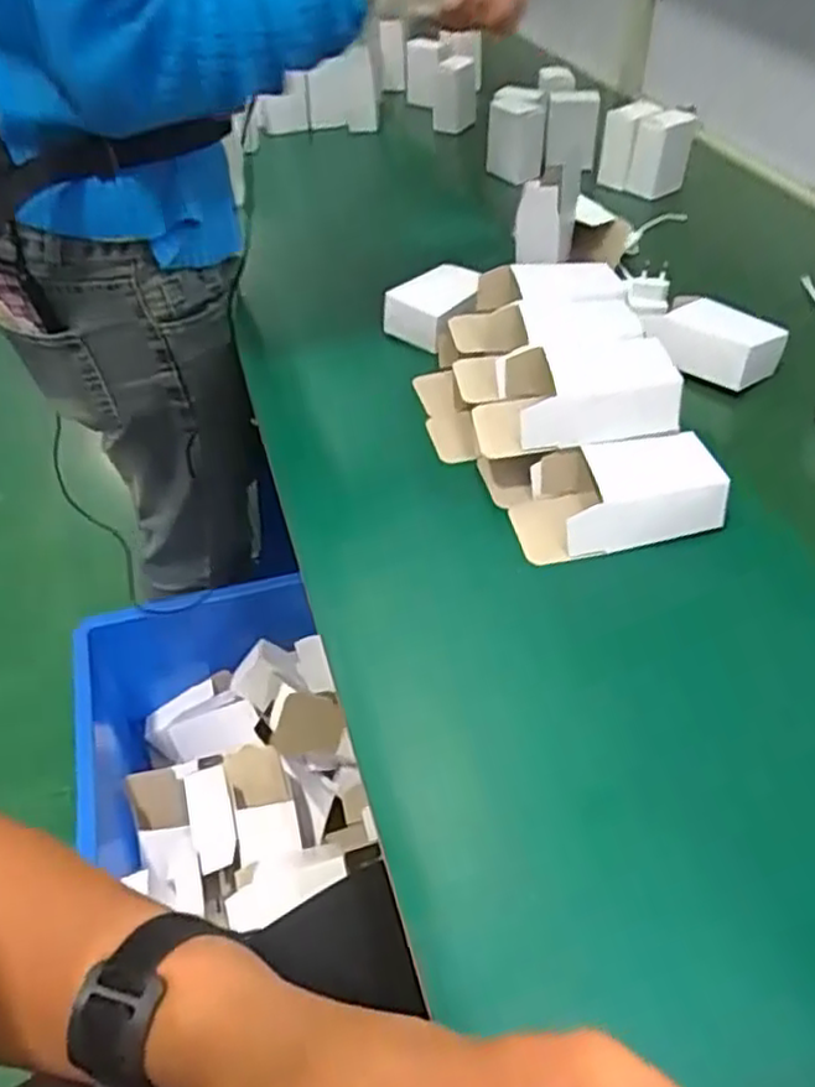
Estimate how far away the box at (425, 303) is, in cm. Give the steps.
Opposite edges: (383, 308), (473, 308)
True size ≈ 8.9 cm
Apparent size = 473 - 383 = 90 px
Focal length ≈ 810 px
Depth = focal length · true size / apparent size = 810 · 8.9 / 90 = 80.1 cm
